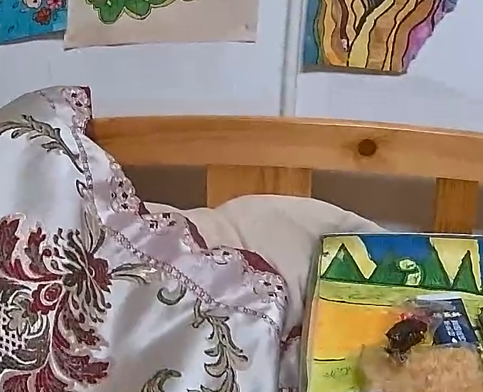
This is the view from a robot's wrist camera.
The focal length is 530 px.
(1) am i right that the surface at (116, 371) is further from camera than the surface at (300, 56)
Write 1 for yes and 0 for no.
Solution: 0
(2) Please tell me the depth of the surface at (103, 334) as seen from the camera.
Solution: 396 millimeters
(3) How much farther into the scene does the surface at (205, 112) lie than the surface at (445, 256)?
Solution: 128 millimeters
(4) Find the distance between the surface at (195, 63) and the camera.
Solution: 653 millimeters
(5) The surface at (454, 200) is how far from the camera?
Solution: 563 millimeters
(6) How long would a straight line from the surface at (195, 63) to the surface at (445, 256) be?
Solution: 379 millimeters
